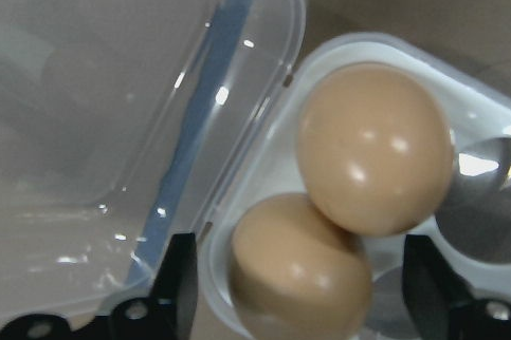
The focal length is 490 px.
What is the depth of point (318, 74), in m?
0.146
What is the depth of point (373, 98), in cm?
12.7
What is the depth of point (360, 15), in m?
0.174
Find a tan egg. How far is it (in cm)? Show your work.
Pixel: (300, 275)
Edge pixels: (230, 273), (370, 273)
Span in the image = 370 − 230 = 140 px
Real span ≈ 4.0 cm
Depth = focal length × real span ÷ span in the image = 490 × 4.0 ÷ 140 = 14.0 cm
